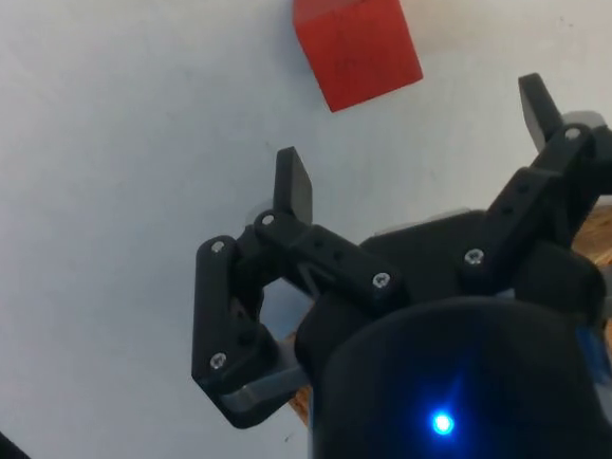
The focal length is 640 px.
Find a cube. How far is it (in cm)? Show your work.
Location: (352, 31)
Endpoints: (303, 49), (402, 14)
Span in the image = sqrt((402 - 303)**2 + (49 - 14)**2) = 105 px
Physical span ~ 4.7 cm
Depth = focal length * physical span / span in the image = 640 * 4.7 / 105 = 28.6 cm
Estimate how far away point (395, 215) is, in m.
0.424
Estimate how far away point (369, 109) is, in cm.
37.3
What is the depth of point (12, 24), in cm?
33.7
